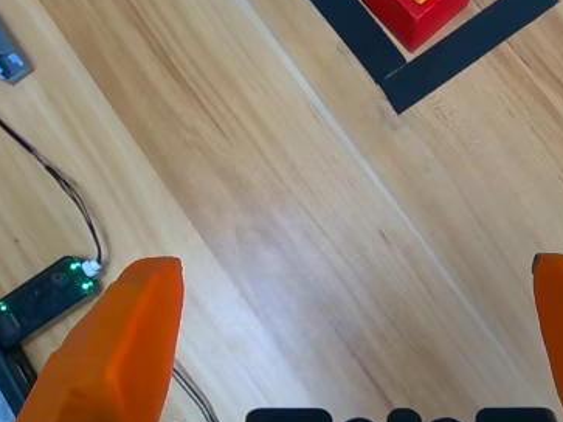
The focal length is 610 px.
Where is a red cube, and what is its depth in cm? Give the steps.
Pixel: (413, 20)
Opposite edges: (364, 2), (466, 5)
Span in the image = √((466 − 364)² + (5 − 2)²) = 102 px
Real span ≈ 5.2 cm
Depth = focal length × real span ÷ span in the image = 610 × 5.2 ÷ 102 = 31.1 cm
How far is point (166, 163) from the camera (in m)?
0.319
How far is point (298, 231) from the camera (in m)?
0.312
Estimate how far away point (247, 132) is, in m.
0.318
